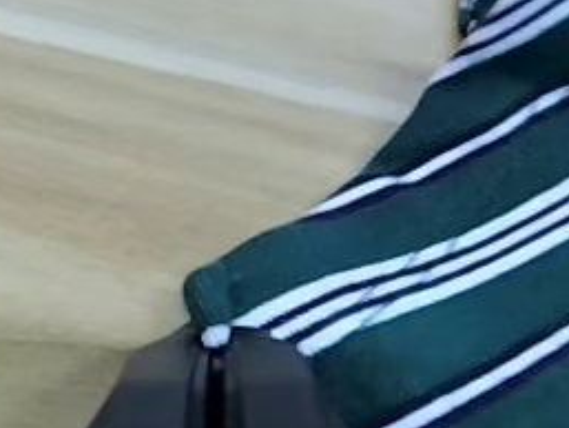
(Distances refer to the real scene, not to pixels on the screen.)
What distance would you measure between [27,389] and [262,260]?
0.04 m

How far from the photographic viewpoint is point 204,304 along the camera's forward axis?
0.323ft

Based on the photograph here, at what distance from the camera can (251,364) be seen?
8.2 cm

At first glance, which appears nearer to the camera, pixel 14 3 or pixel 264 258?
pixel 264 258

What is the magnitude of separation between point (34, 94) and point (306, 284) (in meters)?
0.06

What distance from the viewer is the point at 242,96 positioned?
0.462ft

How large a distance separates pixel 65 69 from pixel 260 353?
77 mm

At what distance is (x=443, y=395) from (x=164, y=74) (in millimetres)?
83

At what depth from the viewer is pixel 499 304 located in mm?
109

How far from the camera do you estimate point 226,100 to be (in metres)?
0.14

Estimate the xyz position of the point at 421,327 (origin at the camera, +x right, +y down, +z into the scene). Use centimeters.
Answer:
(2.0, 1.7, 10.3)

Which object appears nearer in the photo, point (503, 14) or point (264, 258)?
point (264, 258)

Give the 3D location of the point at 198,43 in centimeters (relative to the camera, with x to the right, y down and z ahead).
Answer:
(-1.9, -3.7, 14.9)

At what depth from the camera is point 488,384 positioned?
0.10 meters

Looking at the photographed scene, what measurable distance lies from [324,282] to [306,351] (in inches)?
0.49

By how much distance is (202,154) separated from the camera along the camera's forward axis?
5.01 inches

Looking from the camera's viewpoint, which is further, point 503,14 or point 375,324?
point 503,14

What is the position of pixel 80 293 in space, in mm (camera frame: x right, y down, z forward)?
(-32, 12, 100)

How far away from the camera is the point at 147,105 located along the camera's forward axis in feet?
0.43

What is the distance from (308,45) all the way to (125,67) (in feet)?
0.14

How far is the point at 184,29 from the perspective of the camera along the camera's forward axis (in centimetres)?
15.1
